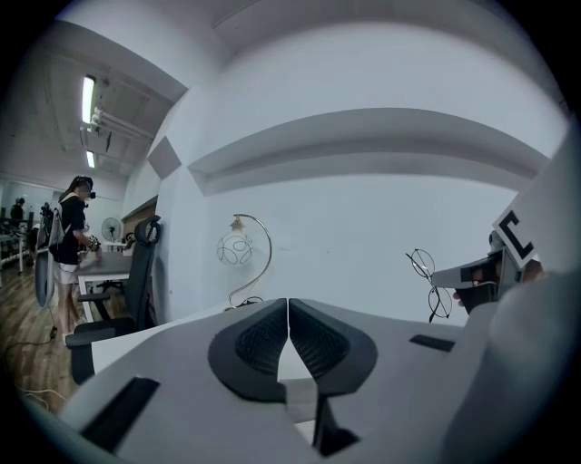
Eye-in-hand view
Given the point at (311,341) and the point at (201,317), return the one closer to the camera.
The point at (311,341).
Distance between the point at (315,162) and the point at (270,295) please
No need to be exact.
57 cm.
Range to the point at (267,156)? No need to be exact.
59 cm.
